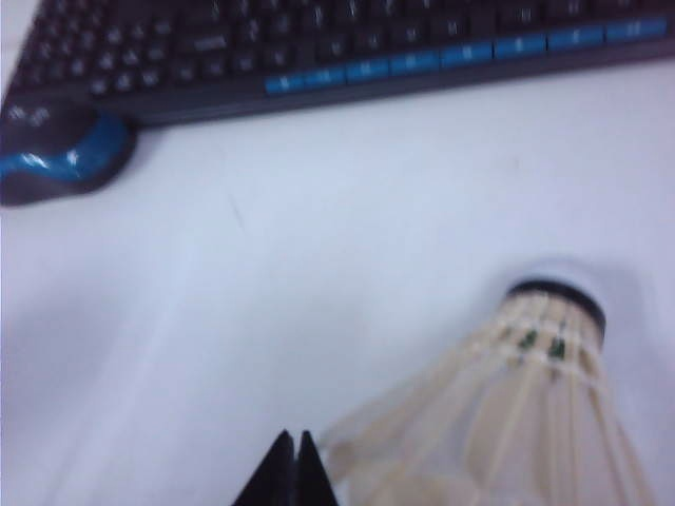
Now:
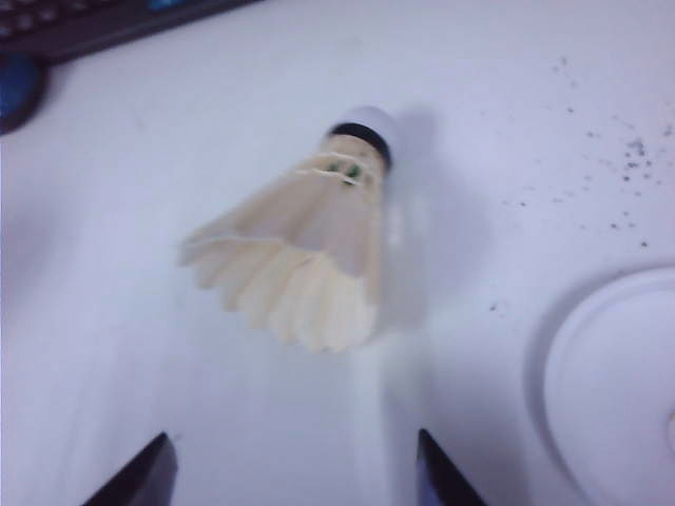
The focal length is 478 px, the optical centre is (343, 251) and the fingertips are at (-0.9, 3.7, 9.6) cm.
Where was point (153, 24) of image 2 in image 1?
[264, 106]
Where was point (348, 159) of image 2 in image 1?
[554, 330]
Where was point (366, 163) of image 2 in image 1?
[575, 335]
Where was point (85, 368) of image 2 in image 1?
out of view
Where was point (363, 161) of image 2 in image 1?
[570, 332]
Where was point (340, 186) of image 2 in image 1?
[550, 372]
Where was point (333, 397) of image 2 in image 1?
out of view
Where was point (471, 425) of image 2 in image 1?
out of view
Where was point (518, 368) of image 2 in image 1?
out of view
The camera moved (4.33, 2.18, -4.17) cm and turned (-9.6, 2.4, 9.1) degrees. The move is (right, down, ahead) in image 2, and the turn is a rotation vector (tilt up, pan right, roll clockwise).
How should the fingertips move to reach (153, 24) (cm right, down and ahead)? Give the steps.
Same point in image 1: (264, 106)
Lens distortion: small
With the camera's turn undone = (264, 106) rotated by (9.6, -2.4, -9.1) degrees = (207, 29)
Disparity in x = 207 - 153 = 54 px
Pixels from centre = 207 - 343 = -136 px
Depth = (focal length × move right - pixels from centre × move ahead) / disparity = (478 × 4.33 - (-136) × (-4.17)) / 54 = (2069.74 - 567.12) / 54 = 1502.62 / 54 = 27.8 cm
Right of the camera = (x - centre x) × depth / focal length = (153 - 343) × 27.8 / 478 = -11.1 cm
Down from the camera = (y - centre y) × depth / focal length = (24 - 251) × 27.8 / 478 = -13.2 cm
From the fingertips = (right, down, depth) - fingertips = (-11.1, -13.2, 27.8) - (-0.9, 3.7, 9.6) = (-10.2, -16.9, 18.2) cm
If I closed now, would that point be between the fingertips? no
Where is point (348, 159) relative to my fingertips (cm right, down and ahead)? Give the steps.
Same point in image 1: (554, 330)
Lens distortion: small
With the camera's turn undone = (554, 330) rotated by (9.6, -2.4, -9.1) degrees = (532, 217)
Disparity in x = 532 - 348 = 184 px
Pixels from centre = 532 - 343 = 189 px
Depth = (focal length × move right - pixels from centre × move ahead) / disparity = (478 × 4.33 - 189 × (-4.17)) / 184 = (2069.74 - (-788.13)) / 184 = 2857.87 / 184 = 15.5 cm
Right of the camera = (x - centre x) × depth / focal length = (348 - 343) × 15.5 / 478 = 0.2 cm
Down from the camera = (y - centre y) × depth / focal length = (159 - 251) × 15.5 / 478 = -3.0 cm
From the fingertips = (right, down, depth) - fingertips = (0.2, -3.0, 15.5) - (-0.9, 3.7, 9.6) = (1.1, -6.7, 5.9) cm
If I closed now, would that point be between the fingertips? no
